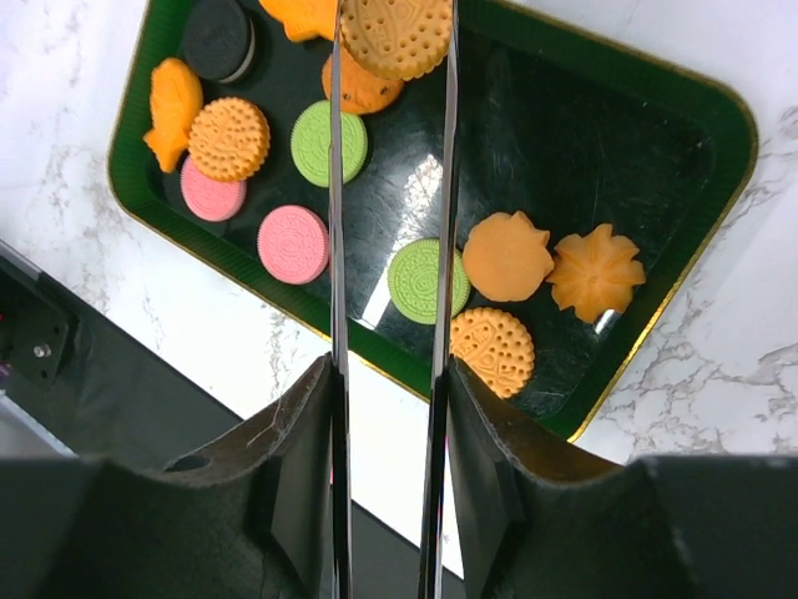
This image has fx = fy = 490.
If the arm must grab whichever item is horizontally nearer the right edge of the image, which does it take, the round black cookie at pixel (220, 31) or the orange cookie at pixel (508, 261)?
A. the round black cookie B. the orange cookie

B.

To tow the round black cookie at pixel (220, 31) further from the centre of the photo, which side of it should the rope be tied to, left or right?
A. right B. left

B.

